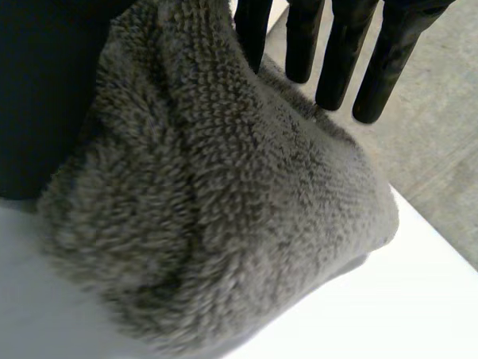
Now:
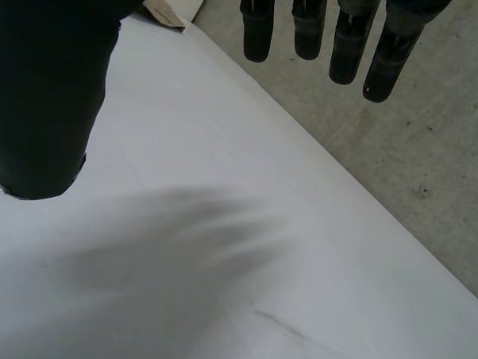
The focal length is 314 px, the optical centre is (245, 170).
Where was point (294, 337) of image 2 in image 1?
out of view
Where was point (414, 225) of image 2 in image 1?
out of view
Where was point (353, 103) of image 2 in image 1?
[446, 155]
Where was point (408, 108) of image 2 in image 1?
out of view
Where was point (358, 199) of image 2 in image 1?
[470, 276]
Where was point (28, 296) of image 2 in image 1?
out of view
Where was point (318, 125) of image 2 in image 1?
[401, 175]
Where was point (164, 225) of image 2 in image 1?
out of view
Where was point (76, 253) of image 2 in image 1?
out of view
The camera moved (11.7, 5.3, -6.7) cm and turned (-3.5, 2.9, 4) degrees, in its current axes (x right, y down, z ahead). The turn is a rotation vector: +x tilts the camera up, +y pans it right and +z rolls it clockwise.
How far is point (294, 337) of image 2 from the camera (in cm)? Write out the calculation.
In image 1: out of view, so can't triangulate
Depth ~ 19.4 cm
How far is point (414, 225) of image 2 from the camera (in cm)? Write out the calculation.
In image 1: out of view, so can't triangulate
Depth ~ 60.7 cm
